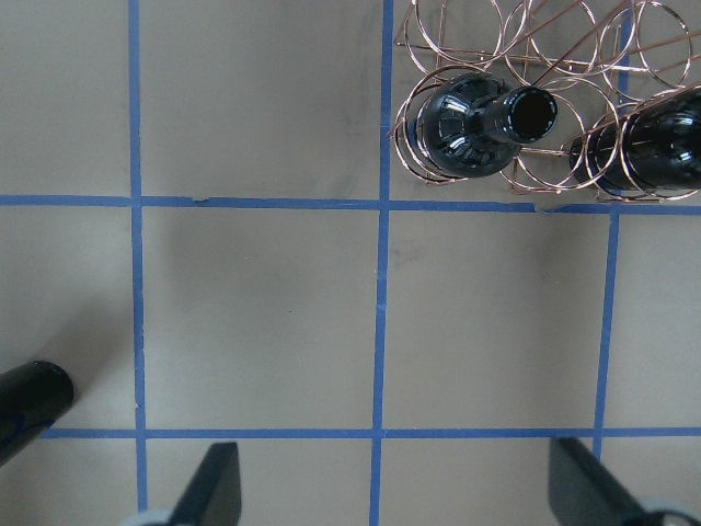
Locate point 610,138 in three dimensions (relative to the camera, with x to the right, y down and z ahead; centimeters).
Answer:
(21.0, -10.3, 41.3)

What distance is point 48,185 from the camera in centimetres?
49.1

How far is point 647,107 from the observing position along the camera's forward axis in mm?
378

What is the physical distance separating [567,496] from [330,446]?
42.7 centimetres

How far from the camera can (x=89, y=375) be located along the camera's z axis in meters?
0.513

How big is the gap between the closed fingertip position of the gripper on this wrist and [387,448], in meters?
0.398

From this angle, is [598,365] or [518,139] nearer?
[518,139]

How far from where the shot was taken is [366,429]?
531 millimetres

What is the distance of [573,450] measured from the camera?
0.133 meters

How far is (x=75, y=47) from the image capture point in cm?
47.6

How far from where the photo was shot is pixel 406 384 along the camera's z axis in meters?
0.527

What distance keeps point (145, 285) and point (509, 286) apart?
0.366 m

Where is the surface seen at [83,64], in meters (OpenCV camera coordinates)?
(-0.253, -0.190, 0.478)

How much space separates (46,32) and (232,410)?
0.405 m

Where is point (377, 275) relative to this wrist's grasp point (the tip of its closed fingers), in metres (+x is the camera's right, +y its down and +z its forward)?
(0.013, -0.048, 0.352)

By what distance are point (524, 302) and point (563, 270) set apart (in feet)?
0.171

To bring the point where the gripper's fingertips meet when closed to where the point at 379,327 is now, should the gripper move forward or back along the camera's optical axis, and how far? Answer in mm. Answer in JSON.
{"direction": "forward", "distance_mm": 358}

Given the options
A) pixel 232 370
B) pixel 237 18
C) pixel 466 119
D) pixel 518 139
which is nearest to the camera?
pixel 518 139

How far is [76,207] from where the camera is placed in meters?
0.494

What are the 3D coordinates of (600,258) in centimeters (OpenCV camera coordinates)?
(25.4, -0.8, 51.9)

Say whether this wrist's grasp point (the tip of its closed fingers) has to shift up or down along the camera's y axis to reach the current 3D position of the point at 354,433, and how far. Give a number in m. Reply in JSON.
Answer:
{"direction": "down", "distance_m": 0.117}

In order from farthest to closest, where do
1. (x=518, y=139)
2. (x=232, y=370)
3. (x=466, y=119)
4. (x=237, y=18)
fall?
(x=232, y=370), (x=237, y=18), (x=466, y=119), (x=518, y=139)

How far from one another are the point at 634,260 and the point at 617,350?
9.5cm

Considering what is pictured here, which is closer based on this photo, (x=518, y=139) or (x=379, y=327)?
(x=518, y=139)

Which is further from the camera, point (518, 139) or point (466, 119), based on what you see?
point (466, 119)

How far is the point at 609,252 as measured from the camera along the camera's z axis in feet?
1.702

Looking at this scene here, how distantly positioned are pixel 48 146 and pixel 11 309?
0.166 metres
